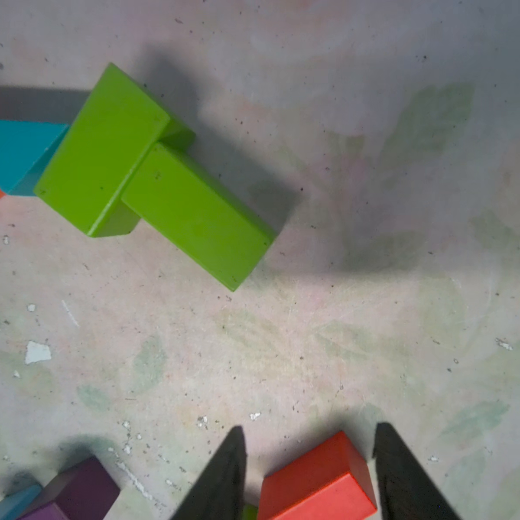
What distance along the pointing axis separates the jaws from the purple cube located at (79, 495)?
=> 1 in.
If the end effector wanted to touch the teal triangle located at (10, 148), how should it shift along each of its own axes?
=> 5 in left, 3 in up and 3 in forward.
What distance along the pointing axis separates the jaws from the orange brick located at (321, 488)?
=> 1 in.
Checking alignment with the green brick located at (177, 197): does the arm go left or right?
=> Left.
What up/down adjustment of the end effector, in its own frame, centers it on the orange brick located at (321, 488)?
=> 3 in down.
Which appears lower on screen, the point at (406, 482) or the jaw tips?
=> The point at (406, 482).
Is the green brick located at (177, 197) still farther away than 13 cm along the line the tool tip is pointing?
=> No.
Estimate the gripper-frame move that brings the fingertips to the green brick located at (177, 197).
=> 2 in left, 2 in up and 2 in forward.
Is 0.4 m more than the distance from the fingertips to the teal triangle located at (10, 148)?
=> Yes.
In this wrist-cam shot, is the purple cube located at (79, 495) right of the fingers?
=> No.
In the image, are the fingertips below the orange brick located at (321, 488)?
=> No.
